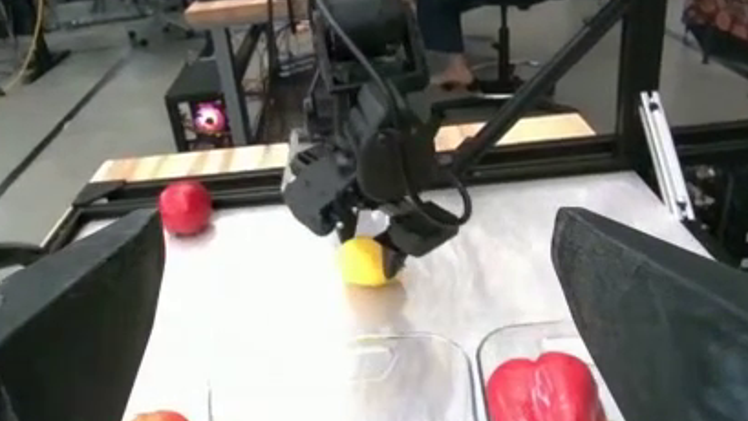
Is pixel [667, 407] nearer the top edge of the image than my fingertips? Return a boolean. false
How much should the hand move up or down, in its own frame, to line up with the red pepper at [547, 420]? 8.3 in down
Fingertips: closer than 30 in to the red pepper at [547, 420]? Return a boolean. true
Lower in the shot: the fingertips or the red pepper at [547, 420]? the red pepper at [547, 420]
